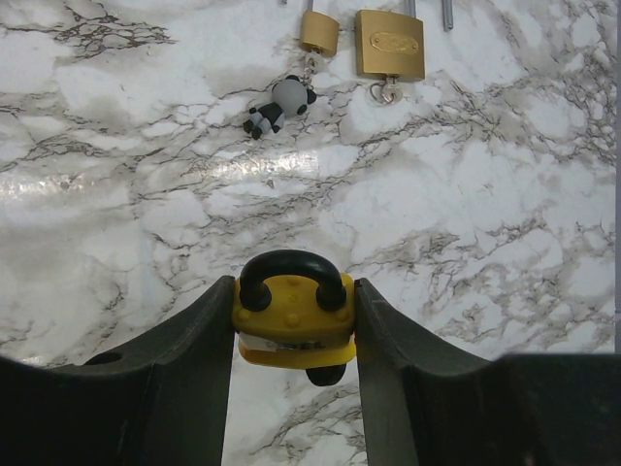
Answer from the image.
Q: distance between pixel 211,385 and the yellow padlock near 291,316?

1.7 inches

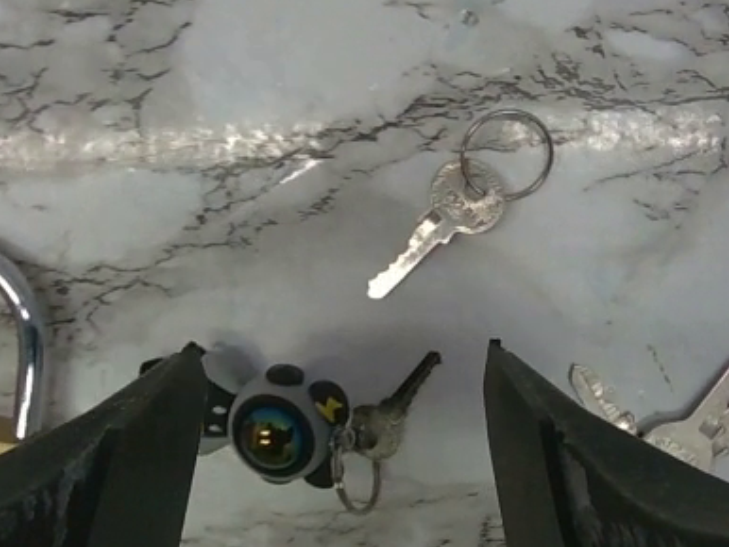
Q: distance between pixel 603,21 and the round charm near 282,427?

4.9 inches

